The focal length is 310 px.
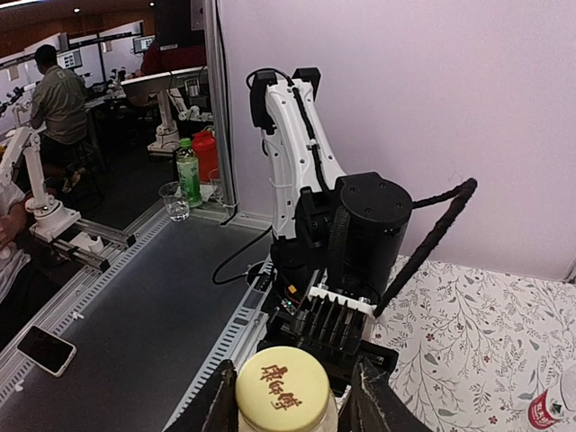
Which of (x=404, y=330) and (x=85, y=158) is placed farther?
(x=85, y=158)

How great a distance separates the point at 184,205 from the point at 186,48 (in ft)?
1.504

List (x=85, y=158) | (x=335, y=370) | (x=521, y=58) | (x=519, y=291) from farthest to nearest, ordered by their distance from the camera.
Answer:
(x=85, y=158) > (x=519, y=291) > (x=521, y=58) > (x=335, y=370)

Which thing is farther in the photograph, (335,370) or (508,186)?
(508,186)

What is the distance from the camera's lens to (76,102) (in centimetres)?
192.8

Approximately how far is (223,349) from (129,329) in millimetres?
210

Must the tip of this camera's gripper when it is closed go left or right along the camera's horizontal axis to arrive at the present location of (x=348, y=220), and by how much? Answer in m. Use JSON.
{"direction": "right", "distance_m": 0.041}

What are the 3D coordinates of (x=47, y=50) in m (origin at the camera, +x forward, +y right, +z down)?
(1.658, -1.919, -1.297)

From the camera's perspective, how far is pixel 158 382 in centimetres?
44.9

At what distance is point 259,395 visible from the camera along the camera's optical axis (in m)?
0.078

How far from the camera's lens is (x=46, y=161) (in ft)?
6.788

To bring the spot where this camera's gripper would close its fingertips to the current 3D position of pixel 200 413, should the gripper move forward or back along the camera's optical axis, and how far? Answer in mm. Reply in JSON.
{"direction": "back", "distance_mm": 32}

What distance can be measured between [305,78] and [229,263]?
0.464 m

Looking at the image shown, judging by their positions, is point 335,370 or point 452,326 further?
point 452,326

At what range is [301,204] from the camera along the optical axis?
0.322m

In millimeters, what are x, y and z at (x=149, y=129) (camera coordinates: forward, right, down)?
(3568, -1792, -1097)

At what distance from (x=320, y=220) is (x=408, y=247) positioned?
54.1 centimetres

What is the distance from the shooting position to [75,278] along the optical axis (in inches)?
25.69

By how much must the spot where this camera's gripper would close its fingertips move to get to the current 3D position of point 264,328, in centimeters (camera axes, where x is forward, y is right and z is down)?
(46.5, -4.9, 16.4)

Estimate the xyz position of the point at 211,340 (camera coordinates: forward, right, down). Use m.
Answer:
(0.531, -0.145, 0.237)

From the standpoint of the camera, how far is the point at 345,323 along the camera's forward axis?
137 mm

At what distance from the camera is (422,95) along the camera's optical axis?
565 mm

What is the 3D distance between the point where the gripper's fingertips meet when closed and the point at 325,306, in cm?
5.6

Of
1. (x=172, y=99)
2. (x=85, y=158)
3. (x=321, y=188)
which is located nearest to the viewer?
(x=321, y=188)

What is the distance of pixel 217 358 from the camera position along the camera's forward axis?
19.61 inches

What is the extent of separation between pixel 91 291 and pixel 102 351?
0.622ft

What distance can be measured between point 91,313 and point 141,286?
0.139 metres
